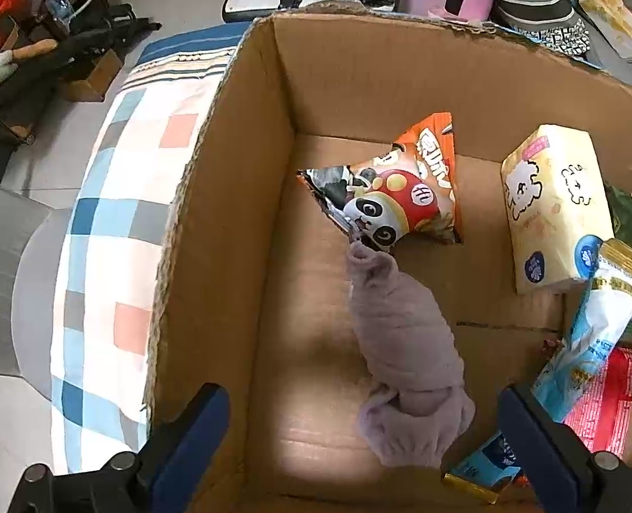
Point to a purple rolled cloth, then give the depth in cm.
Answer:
(405, 354), 15.5 cm

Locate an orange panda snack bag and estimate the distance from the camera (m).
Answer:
(400,191), 0.164 m

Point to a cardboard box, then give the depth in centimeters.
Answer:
(221, 214), 14.5 centimeters

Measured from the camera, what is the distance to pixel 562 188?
0.151 metres

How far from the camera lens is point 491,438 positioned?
0.526ft

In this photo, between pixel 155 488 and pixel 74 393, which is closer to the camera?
pixel 155 488

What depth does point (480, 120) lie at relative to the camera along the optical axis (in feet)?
0.611

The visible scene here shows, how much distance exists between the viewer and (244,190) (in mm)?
166

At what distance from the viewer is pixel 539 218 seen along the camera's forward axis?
166mm

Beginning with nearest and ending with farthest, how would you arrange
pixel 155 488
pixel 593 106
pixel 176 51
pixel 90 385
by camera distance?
pixel 155 488 → pixel 593 106 → pixel 90 385 → pixel 176 51

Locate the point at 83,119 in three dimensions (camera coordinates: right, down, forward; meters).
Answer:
(-1.019, -0.601, 1.207)

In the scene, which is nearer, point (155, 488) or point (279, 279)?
point (155, 488)

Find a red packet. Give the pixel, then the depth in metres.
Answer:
(610, 401), 0.142 metres

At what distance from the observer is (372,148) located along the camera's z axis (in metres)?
0.228

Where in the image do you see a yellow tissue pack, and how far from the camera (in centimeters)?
(555, 203), 15.3 centimeters

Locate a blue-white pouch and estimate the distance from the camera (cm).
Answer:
(597, 331), 12.7 cm

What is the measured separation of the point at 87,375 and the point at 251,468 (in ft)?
0.463

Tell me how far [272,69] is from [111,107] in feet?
0.670

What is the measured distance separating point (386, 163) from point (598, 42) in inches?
38.81

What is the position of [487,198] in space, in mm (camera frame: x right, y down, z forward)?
(113, -41, 215)

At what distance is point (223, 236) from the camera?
149 millimetres

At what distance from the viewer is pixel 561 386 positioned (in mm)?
139

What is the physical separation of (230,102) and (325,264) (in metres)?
0.111
